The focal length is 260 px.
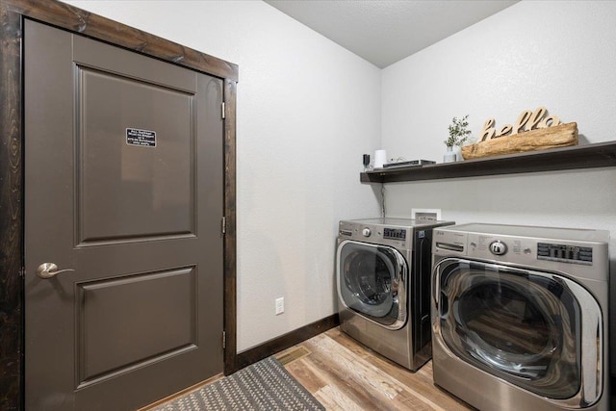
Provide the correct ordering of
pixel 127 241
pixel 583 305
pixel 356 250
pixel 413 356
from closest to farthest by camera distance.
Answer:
pixel 583 305
pixel 127 241
pixel 413 356
pixel 356 250

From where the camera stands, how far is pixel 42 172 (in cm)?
117

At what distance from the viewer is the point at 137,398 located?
141cm

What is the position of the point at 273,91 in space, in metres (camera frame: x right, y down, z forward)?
(-0.26, -0.86, 1.93)

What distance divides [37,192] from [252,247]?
113cm

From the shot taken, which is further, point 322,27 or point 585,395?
point 322,27

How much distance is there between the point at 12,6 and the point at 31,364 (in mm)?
1566

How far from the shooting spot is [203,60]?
1587mm

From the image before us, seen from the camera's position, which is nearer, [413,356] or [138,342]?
[138,342]

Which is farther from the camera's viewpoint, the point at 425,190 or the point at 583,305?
the point at 425,190

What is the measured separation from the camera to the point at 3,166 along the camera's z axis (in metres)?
1.08

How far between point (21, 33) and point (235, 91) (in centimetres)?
97

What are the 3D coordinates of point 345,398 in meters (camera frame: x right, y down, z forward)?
(0.22, 1.14, 1.51)

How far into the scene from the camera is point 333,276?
2.35 metres

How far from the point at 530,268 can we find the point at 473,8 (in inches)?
75.5

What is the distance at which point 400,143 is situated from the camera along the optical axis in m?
2.62

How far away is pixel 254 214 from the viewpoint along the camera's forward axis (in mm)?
1831

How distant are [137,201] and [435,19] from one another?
2519 millimetres

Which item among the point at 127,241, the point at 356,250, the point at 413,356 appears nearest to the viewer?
the point at 127,241

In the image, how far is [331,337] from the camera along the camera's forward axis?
7.16ft

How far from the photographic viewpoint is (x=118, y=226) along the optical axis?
135cm

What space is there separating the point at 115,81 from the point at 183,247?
0.96m

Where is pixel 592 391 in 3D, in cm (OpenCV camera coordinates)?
(118, 77, 106)
